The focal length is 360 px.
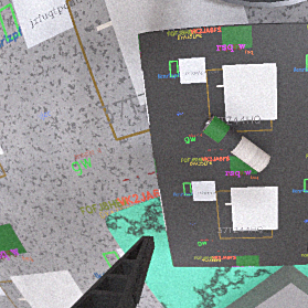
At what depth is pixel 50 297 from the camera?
41.1 cm

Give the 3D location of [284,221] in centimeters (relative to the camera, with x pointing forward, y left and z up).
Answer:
(26.6, -10.3, -5.4)

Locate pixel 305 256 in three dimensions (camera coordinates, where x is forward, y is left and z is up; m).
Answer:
(0.274, -0.127, -0.088)

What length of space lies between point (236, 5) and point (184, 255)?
209 millimetres

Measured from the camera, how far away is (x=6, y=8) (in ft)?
0.917

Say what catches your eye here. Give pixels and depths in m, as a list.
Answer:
- battery (236, 144): 0.236 m
- book (267, 109): 0.236 m

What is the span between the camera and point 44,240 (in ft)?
1.216

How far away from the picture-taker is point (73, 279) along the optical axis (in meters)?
0.386

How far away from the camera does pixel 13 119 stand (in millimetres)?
320

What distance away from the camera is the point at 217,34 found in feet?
0.738

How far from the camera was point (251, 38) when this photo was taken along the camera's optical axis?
220 mm

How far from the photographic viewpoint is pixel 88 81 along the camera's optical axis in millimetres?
287
